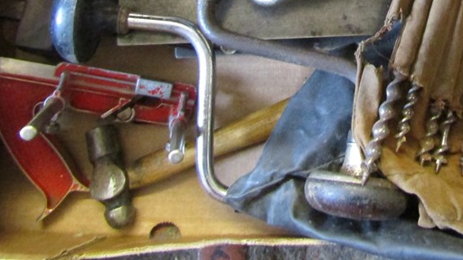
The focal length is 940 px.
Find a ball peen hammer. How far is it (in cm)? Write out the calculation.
Location: (221, 145)
Endpoints: (130, 180), (288, 100)
Size in pixels = √((288 − 130)² + (180 − 100)²) = 177 px
Real size ≈ 13.9 cm
Distance from the camera = focal length × real size / size in pixels = 940 × 13.9 / 177 = 73.8 cm
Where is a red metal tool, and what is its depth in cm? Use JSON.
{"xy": [76, 90], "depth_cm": 73.2}
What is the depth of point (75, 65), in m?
0.728
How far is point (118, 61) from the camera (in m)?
0.780
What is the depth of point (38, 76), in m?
0.717
